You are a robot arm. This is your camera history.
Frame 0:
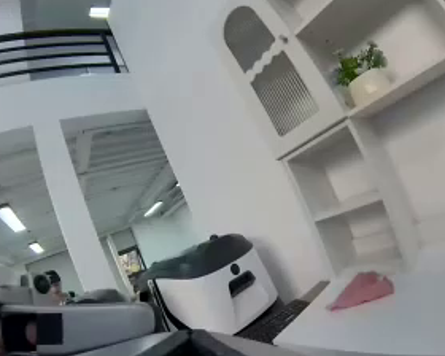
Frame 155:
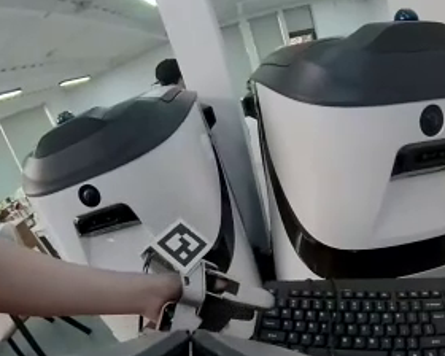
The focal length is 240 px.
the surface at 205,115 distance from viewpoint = 36.5 inches
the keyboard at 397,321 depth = 10.7 inches
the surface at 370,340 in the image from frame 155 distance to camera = 10.4 inches
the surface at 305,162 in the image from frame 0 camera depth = 37.5 inches
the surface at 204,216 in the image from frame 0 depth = 70.3 inches
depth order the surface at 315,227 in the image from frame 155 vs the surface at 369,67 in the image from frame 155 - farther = the surface at 315,227 in the image from frame 155
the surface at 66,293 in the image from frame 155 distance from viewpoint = 8.7 inches
